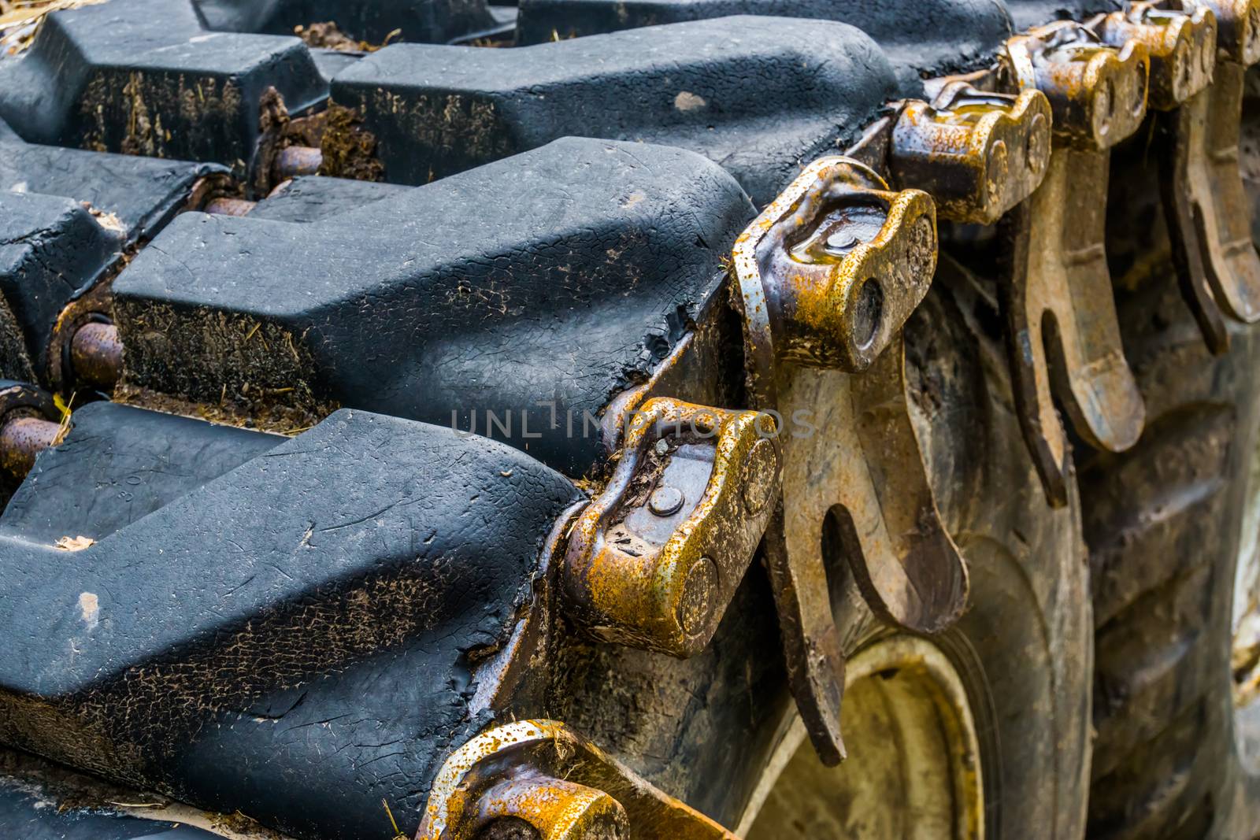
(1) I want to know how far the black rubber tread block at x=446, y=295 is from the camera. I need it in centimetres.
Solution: 108.5 cm.
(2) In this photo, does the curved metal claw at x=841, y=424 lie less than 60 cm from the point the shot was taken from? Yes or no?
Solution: No.
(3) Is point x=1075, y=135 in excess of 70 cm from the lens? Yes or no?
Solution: Yes.
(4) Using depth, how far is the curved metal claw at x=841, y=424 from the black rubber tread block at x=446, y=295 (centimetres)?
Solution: 25.3 cm.
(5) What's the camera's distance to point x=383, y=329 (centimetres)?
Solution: 108.2 cm.
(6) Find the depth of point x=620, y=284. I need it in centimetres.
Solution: 108.7 cm.
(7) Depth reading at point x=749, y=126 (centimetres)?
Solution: 122.4 cm.
